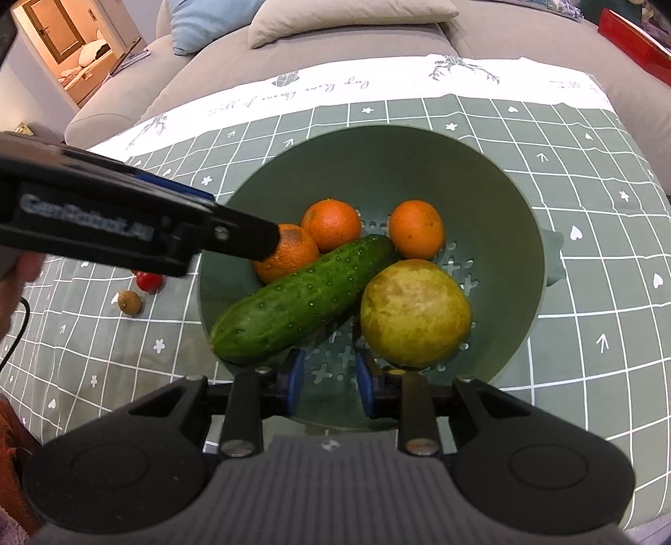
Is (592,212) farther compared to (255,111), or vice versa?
(255,111)

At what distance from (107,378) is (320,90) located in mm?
459

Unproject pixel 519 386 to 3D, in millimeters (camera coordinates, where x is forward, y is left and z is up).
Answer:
(179, -128, -71)

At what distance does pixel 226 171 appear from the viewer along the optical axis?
0.343 m

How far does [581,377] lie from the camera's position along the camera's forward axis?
0.167 metres

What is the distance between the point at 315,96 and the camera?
390 mm

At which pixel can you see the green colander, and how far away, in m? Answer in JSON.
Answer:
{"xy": [482, 201], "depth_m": 0.187}

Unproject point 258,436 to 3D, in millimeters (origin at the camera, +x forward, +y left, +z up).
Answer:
(62, 16, -34)

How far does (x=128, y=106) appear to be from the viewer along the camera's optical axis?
59.7cm

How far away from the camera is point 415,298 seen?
16.2 cm

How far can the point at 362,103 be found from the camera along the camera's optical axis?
1.175 ft

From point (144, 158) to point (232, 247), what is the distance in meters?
0.461

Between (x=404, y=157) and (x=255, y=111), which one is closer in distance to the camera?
(x=404, y=157)

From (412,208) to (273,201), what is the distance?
0.101 metres

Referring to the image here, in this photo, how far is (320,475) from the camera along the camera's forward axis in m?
0.047

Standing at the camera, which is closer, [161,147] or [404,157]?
[404,157]

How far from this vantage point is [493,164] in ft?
0.548

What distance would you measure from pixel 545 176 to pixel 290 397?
30.7 cm
